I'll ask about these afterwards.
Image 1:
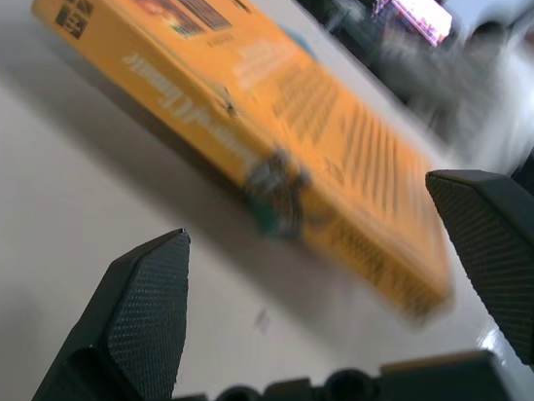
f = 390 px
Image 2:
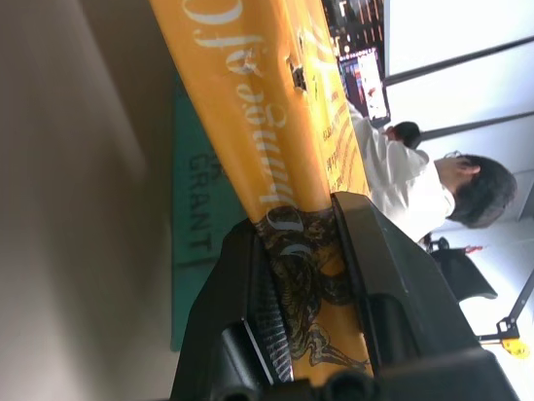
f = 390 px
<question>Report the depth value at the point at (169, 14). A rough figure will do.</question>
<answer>64mm</answer>
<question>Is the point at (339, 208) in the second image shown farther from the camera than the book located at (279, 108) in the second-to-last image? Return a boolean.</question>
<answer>false</answer>
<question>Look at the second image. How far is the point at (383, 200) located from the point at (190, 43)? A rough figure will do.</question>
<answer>956mm</answer>
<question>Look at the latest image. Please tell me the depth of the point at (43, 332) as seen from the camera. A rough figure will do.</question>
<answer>89mm</answer>
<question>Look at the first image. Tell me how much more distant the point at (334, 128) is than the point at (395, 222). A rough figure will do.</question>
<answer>41mm</answer>
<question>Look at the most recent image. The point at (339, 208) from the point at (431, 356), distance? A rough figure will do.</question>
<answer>32mm</answer>
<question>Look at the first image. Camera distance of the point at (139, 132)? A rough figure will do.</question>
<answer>184mm</answer>
